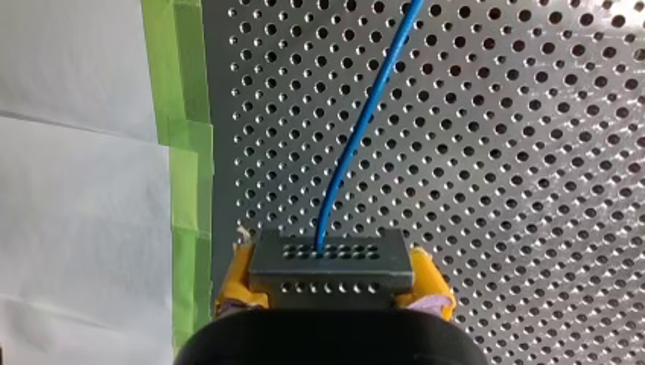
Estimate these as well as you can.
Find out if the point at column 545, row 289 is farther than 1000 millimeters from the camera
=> No
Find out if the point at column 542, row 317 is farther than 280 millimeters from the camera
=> Yes
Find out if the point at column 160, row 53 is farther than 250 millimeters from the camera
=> Yes
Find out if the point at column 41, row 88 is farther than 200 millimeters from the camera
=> Yes
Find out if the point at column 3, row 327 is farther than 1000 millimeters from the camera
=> No
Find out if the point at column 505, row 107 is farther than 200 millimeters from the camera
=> Yes
